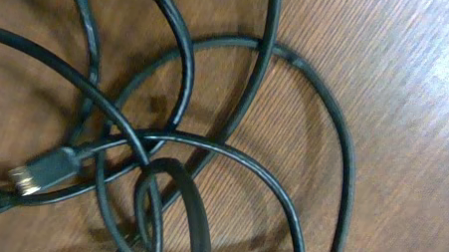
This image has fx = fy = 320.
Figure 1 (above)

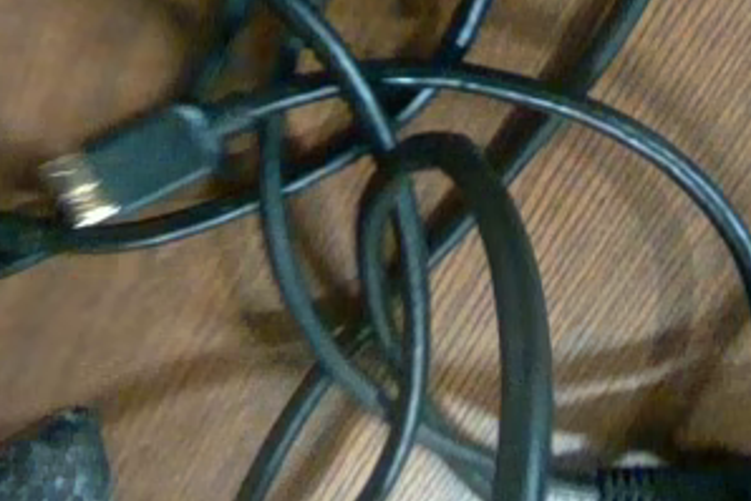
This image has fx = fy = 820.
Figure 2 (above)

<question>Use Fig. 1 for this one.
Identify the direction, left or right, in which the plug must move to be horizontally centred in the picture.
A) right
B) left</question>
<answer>A)</answer>
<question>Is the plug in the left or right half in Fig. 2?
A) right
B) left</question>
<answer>B)</answer>
